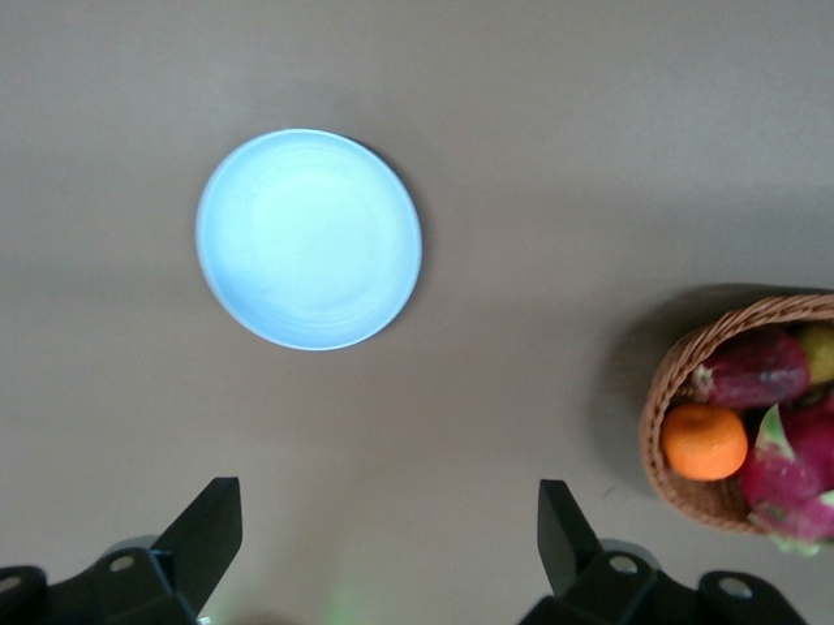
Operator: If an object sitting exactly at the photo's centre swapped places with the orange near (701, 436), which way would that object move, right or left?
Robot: right
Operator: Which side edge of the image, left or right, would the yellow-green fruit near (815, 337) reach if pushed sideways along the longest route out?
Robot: left
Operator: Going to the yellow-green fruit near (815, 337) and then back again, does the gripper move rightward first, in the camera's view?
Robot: yes
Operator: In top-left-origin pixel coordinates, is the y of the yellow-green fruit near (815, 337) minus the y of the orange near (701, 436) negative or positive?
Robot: negative
